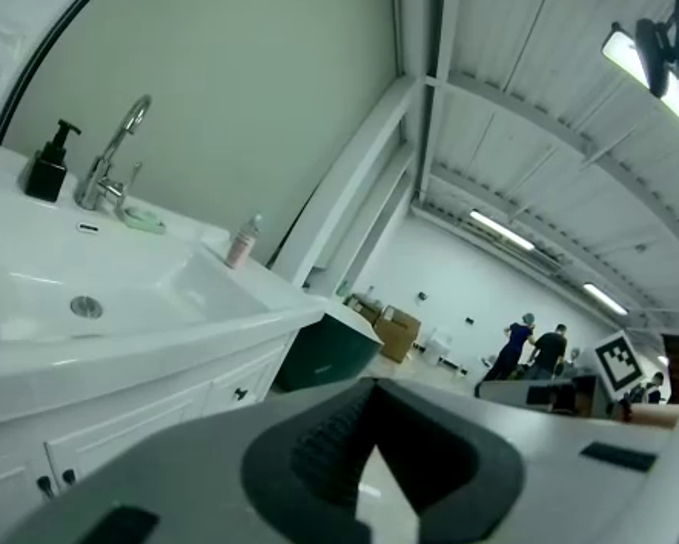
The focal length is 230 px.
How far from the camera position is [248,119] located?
0.841 metres

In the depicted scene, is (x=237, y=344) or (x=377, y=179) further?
(x=377, y=179)

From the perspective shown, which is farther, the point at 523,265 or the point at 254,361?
the point at 523,265

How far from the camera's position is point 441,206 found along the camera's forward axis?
370.7 cm

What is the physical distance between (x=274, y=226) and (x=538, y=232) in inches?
133.37

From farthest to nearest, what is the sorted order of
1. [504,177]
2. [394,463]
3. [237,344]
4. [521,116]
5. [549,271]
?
[549,271] > [504,177] > [521,116] > [237,344] > [394,463]

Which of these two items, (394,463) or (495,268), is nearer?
(394,463)

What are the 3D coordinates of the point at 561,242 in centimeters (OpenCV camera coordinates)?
(317.0, -43.1, 240.1)

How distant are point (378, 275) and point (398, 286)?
0.406m

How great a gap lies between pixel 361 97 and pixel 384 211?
6.308 feet

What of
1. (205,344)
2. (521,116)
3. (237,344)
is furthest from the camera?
(521,116)

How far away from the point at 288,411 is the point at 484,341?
14.779 ft

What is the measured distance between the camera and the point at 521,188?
7.413 ft

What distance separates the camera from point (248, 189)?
3.565 ft

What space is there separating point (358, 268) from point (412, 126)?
6.311 ft

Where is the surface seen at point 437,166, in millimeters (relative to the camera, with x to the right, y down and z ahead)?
(1366, -1533, 2942)

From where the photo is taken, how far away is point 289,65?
2.638ft

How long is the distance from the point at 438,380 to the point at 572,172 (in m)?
3.136

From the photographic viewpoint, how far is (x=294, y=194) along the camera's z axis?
1.443 meters

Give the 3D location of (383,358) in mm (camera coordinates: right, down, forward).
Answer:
(538, 1120, 2823)

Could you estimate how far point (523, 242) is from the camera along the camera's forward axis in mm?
2786

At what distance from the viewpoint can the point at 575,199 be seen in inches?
68.87

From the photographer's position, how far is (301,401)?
84mm
